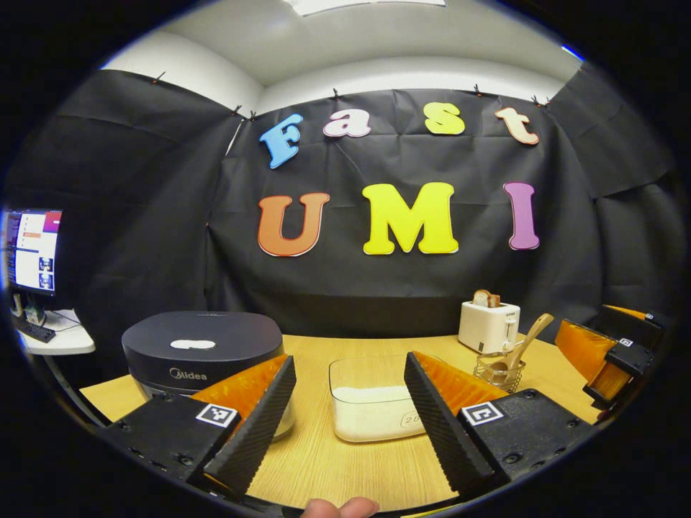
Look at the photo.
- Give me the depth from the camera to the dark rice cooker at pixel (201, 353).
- I'd estimate 162 millimeters.
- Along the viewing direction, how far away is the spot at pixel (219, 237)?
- Roughly 869 millimeters.
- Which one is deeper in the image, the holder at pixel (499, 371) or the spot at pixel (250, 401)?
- The holder at pixel (499, 371) is more distant.
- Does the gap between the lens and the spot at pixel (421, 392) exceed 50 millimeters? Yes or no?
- yes
